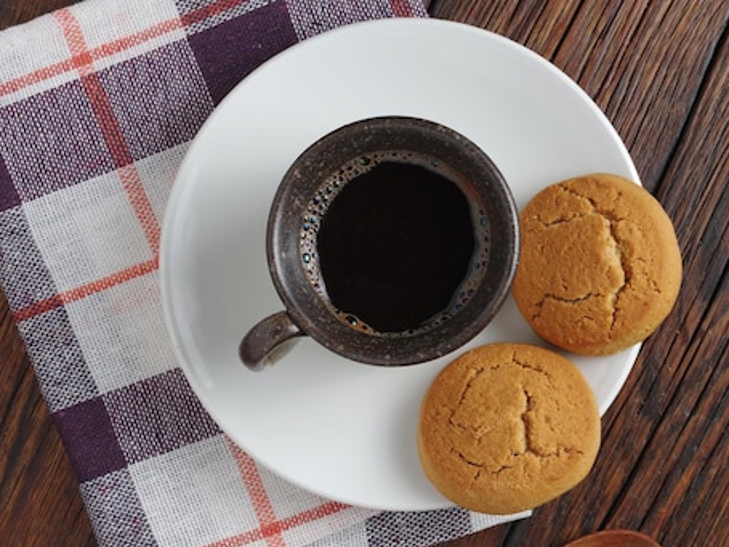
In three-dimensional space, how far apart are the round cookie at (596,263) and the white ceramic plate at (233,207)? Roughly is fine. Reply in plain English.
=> Taking depth into account, the round cookie at (596,263) and the white ceramic plate at (233,207) are 119 millimetres apart.
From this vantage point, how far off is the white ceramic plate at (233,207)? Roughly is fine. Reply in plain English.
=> The distance from the camera to the white ceramic plate at (233,207) is 496 millimetres.
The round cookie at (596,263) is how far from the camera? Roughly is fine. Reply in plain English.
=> Measured from the camera, the round cookie at (596,263) is 489 millimetres away.
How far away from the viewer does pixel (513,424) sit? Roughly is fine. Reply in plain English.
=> The z-distance from the camera to pixel (513,424) is 497 millimetres.
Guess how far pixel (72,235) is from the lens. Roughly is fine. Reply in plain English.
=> The z-distance from the camera to pixel (72,235) is 528 millimetres.
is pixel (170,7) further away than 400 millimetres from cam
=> yes
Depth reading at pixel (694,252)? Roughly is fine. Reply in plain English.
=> As far as I can tell, pixel (694,252) is 561 millimetres from the camera.
